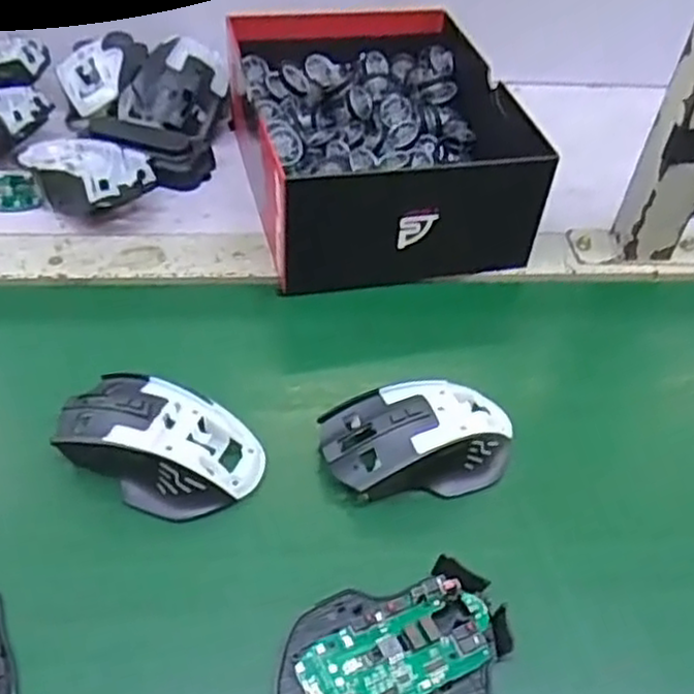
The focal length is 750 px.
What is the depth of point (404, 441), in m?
0.412
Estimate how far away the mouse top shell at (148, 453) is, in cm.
41.6
